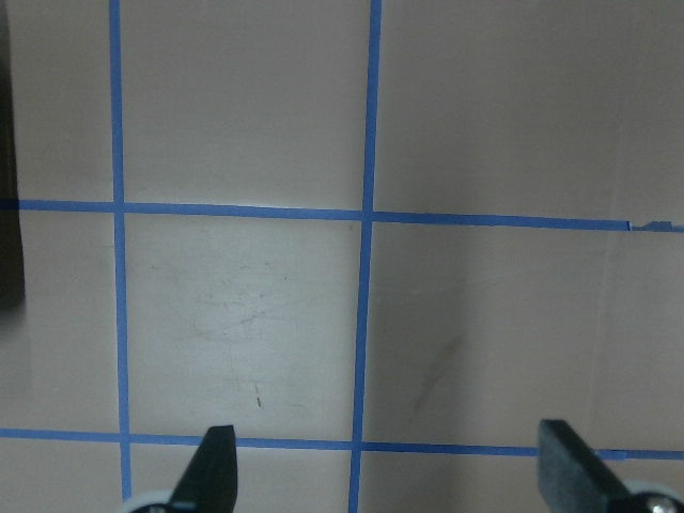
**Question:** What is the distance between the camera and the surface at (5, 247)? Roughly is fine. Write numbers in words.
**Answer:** four hundred eighty-three millimetres

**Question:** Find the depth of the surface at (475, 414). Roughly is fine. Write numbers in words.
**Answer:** five hundred eight millimetres

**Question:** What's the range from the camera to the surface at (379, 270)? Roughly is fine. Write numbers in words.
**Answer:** four hundred eighty-six millimetres

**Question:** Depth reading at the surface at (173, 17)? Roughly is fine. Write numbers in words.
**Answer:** four hundred fifty-one millimetres

